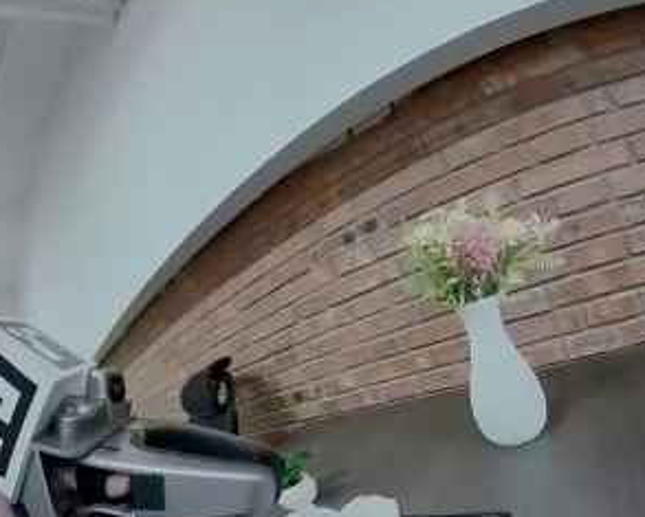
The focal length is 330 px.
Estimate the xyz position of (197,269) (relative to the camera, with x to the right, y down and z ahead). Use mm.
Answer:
(-464, 27, 1309)

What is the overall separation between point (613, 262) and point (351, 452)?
0.657 m

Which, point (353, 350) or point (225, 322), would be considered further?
point (225, 322)

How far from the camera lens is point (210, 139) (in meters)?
1.011

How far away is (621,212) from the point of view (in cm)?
49.2

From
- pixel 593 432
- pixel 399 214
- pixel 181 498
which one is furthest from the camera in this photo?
pixel 399 214

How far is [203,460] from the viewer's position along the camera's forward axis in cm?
17.1

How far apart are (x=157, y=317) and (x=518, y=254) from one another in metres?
1.563

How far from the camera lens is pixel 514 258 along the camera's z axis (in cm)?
36.3

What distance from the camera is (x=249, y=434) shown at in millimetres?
1204

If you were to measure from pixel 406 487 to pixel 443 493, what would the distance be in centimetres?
7.2

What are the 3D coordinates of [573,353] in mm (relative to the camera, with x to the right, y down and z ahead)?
(508, 169, 535)

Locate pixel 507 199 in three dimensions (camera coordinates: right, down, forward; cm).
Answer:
(36.6, -14.3, 63.9)

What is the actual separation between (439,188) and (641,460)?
2.152 ft

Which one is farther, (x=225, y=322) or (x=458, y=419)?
(x=225, y=322)

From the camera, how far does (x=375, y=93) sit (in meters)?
0.721

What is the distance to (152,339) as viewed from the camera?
5.280ft

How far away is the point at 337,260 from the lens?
906 millimetres

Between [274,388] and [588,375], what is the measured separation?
3.109ft

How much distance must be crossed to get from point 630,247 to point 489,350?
41.6 centimetres

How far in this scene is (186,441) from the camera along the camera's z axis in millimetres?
213

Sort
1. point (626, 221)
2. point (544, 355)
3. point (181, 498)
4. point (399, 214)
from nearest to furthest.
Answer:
point (181, 498) < point (626, 221) < point (544, 355) < point (399, 214)

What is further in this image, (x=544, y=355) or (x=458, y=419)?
(x=544, y=355)
